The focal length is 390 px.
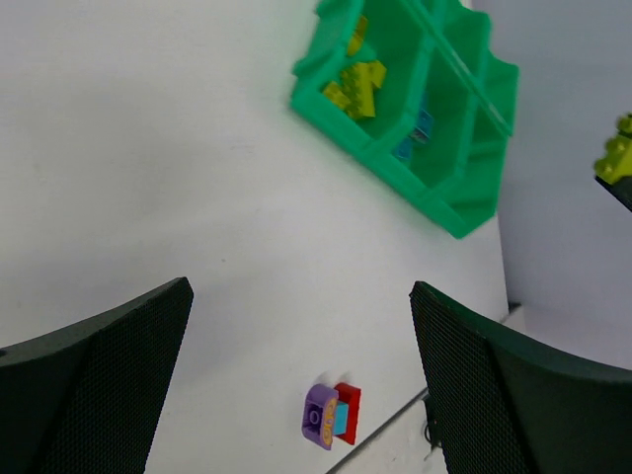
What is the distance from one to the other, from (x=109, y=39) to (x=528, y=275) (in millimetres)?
817

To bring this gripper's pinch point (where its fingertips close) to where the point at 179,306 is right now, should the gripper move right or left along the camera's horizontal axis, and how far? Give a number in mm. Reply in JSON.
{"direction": "left", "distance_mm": 42}

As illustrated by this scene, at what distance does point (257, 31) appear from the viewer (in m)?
0.40

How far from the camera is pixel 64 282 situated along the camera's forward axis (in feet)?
0.93

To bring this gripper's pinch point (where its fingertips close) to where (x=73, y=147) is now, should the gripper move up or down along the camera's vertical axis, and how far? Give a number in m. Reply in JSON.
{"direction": "up", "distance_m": 0.087}

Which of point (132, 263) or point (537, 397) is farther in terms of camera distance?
point (132, 263)

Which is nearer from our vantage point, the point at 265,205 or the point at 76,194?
the point at 76,194

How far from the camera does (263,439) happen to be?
397mm

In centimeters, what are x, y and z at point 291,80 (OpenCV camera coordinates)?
(-2.5, -17.6, 42.6)

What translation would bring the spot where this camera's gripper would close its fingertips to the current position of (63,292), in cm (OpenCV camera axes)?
(-18.0, 2.2, 13.4)

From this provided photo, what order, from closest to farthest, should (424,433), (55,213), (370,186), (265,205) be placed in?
(55,213) → (265,205) → (370,186) → (424,433)

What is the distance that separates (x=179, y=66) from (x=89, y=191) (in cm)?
13.7

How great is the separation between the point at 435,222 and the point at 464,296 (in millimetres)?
156

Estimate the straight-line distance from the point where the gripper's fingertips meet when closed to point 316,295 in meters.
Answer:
0.30

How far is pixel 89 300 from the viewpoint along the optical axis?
0.29m

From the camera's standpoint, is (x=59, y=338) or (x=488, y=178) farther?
(x=488, y=178)

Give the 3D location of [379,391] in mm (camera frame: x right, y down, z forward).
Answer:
(88, 206, 521)

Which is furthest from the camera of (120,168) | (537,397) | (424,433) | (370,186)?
(424,433)

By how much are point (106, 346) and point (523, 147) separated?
31.99 inches

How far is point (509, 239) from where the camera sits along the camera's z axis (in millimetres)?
806

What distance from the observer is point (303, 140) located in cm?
43.7

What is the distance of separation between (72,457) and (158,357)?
0.137ft

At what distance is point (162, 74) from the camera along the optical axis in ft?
1.09

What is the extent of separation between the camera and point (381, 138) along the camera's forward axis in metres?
0.44

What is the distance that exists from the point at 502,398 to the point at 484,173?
0.60 metres

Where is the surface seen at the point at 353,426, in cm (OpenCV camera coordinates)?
(4.4, 21.4, 44.1)

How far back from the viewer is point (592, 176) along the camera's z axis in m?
0.67
